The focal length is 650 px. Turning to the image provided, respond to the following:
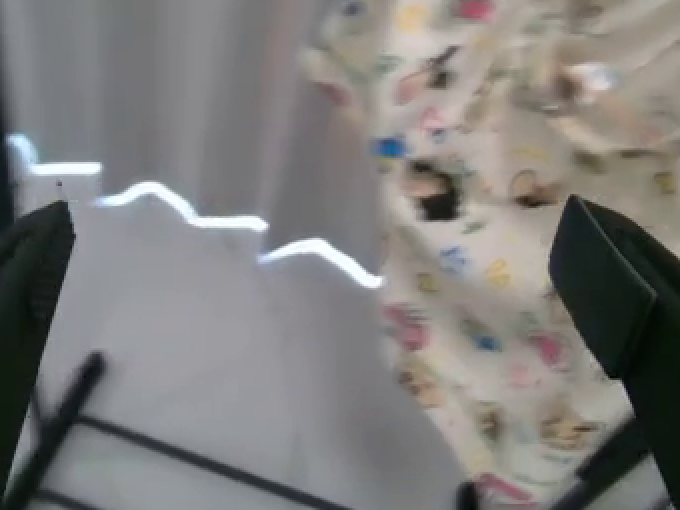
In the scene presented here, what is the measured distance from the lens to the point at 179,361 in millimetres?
1224

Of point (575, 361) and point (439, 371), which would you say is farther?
point (439, 371)

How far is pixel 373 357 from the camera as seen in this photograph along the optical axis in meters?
1.333

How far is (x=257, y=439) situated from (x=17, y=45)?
904mm

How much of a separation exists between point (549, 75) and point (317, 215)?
920mm

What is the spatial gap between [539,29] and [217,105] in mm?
875

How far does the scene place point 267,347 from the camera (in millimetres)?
1289

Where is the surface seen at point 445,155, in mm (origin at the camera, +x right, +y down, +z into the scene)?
(77, -76, 505)

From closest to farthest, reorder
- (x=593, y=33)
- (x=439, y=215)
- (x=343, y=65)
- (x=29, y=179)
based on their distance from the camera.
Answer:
(x=593, y=33)
(x=439, y=215)
(x=343, y=65)
(x=29, y=179)

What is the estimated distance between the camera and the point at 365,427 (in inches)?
48.62

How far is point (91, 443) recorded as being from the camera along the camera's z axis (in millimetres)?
1090

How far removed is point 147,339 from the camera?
1238 mm

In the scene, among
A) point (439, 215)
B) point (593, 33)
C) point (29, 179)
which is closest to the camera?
point (593, 33)

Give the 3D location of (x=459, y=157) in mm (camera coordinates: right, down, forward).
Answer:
(87, -74, 497)

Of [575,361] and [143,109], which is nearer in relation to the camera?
[575,361]

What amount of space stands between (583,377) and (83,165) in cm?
124.9

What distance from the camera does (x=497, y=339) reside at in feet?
1.700

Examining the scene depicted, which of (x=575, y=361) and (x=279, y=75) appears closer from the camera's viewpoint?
(x=575, y=361)

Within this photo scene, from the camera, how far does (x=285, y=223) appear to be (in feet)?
4.485

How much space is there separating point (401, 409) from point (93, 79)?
0.886 metres

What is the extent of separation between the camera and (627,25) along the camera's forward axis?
401 mm

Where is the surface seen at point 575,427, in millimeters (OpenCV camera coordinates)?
(156, 115, 461)

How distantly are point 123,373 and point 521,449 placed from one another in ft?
2.808
